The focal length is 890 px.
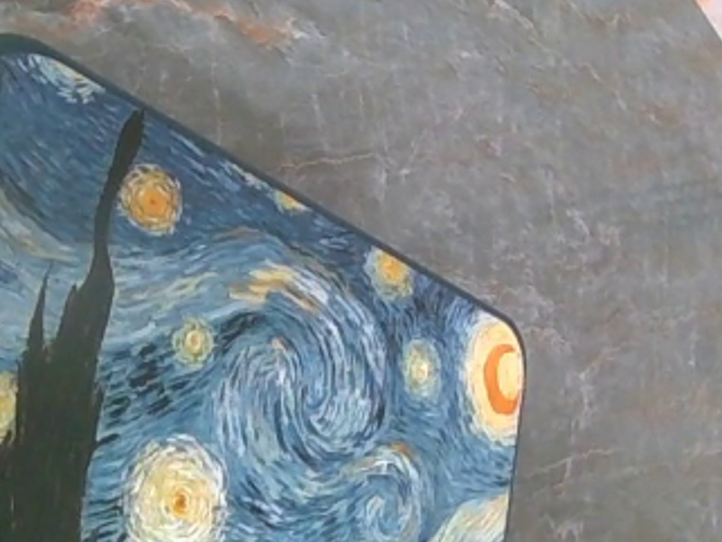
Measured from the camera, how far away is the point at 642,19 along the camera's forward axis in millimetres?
532

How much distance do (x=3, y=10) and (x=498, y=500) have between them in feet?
0.592

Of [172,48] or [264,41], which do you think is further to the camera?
[264,41]

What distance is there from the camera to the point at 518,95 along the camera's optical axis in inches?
16.30

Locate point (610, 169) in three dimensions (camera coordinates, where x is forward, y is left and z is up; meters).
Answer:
(0.482, -0.135, 0.054)

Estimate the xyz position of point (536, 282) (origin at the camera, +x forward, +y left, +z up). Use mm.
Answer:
(410, -81, -6)

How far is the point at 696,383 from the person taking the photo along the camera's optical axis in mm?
546

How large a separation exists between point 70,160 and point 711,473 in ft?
1.678

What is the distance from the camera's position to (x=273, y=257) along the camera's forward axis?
18.1 centimetres

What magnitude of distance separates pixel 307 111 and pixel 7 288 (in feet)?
0.590

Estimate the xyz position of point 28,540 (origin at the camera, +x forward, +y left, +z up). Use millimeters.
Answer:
(136, 52, -42)

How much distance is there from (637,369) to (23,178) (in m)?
0.407

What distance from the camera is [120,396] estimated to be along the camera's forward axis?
151 mm

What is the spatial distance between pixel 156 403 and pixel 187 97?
0.133 m

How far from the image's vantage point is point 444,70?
0.369 m

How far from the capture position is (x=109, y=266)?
15.2 centimetres

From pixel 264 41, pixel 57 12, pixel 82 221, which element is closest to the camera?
pixel 82 221

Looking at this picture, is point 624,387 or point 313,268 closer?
point 313,268

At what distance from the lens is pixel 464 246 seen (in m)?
0.369

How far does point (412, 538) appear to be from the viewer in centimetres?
20.7

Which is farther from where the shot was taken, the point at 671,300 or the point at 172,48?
the point at 671,300

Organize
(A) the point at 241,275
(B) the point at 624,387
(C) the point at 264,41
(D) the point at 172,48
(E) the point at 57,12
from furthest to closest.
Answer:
(B) the point at 624,387 > (C) the point at 264,41 > (D) the point at 172,48 > (E) the point at 57,12 > (A) the point at 241,275
